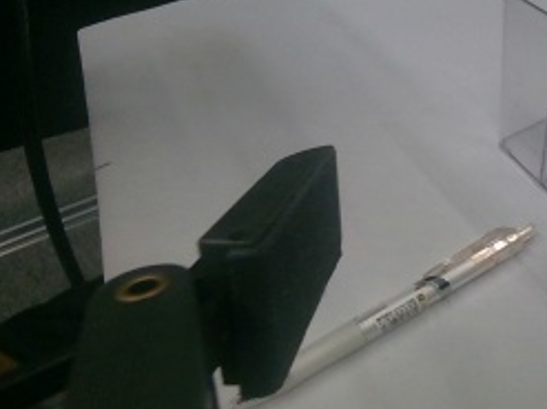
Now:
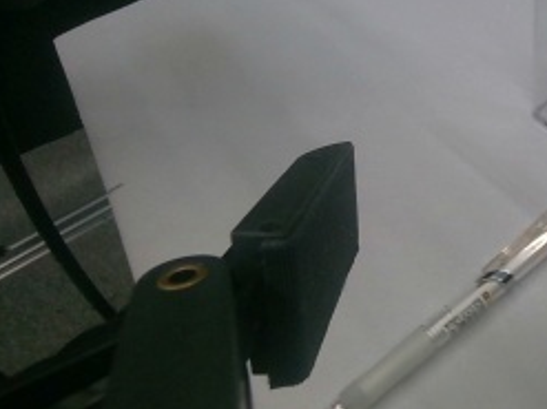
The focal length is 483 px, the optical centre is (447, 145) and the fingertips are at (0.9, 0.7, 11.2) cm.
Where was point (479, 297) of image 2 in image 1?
[414, 298]
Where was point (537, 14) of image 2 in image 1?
[504, 50]
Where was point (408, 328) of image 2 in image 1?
[342, 319]
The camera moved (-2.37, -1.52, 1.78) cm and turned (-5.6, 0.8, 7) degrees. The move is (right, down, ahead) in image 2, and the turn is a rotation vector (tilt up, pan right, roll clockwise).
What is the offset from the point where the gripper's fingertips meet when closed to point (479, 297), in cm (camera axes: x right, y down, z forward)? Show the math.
In image 1: (414, 298)
Lens distortion: small
Without the rotation = (414, 298) rotated by (5.6, -0.8, -7) degrees = (424, 251)
Shift in x = 424 - 479 = -55 px
Pixels from centre = 424 - 447 = -23 px
Depth = (focal length * move right - pixels from centre * move ahead) / shift = (483 * (-2.37) - (-23) * 1.78) / (-55) = (-1144.71 - (-40.94)) / (-55) = -1103.77 / (-55) = 20.1 cm
Right of the camera = (x - centre x) * depth / focal length = (479 - 447) * 20.1 / 483 = 1.3 cm
Down from the camera = (y - centre y) * depth / focal length = (297 - 145) * 20.1 / 483 = 6.3 cm
Offset = (right, down, depth) - fingertips = (1.3, 6.3, 20.1) - (0.9, 0.7, 11.2) = (0.4, 5.6, 8.9) cm
Between the fingers? no
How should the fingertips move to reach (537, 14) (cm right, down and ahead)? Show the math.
In image 1: (504, 50)
Lens distortion: small
Without the rotation = (504, 50) rotated by (5.6, -0.8, -7) degrees = (483, -6)
Shift in x = 483 - 537 = -54 px
Pixels from centre = 483 - 447 = 36 px
Depth = (focal length * move right - pixels from centre * move ahead) / shift = (483 * (-2.37) - 36 * 1.78) / (-54) = (-1144.71 - 64.08) / (-54) = -1208.79 / (-54) = 22.4 cm
Right of the camera = (x - centre x) * depth / focal length = (537 - 447) * 22.4 / 483 = 4.2 cm
Down from the camera = (y - centre y) * depth / focal length = (14 - 145) * 22.4 / 483 = -6.1 cm
Offset = (right, down, depth) - fingertips = (4.2, -6.1, 22.4) - (0.9, 0.7, 11.2) = (3.3, -6.8, 11.2) cm
Between the fingers? no
